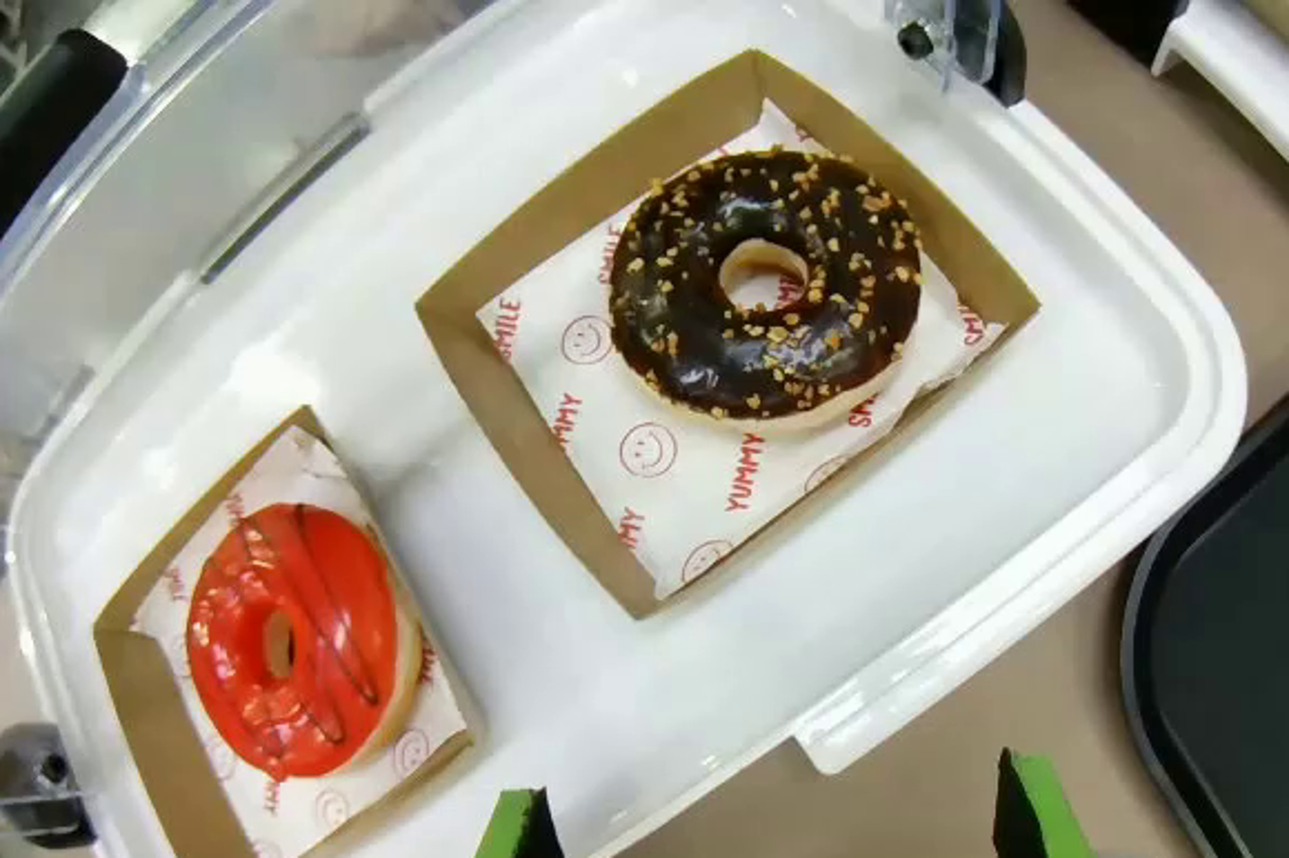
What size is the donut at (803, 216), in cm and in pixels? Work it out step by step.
Real size ≈ 8.8 cm
Edges: (612, 287), (918, 287)
Size in the image = 918 - 612 = 306 px
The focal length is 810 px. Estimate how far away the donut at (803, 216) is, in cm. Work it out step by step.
Depth = focal length · real size / size in the image = 810 · 8.8 / 306 = 23.3 cm
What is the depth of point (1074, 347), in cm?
22.5
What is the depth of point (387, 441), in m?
0.273
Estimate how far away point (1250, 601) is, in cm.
21.1
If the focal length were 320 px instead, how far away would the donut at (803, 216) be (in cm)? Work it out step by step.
Depth = focal length · real size / size in the image = 320 · 8.8 / 306 = 9.2 cm
